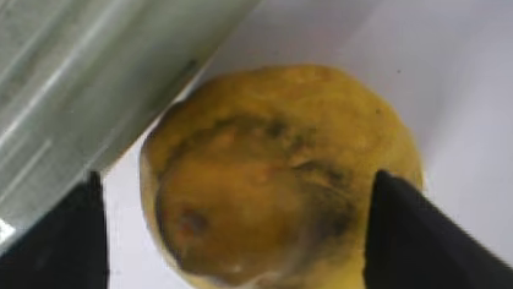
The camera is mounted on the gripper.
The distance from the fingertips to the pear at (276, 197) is 0.3 in.
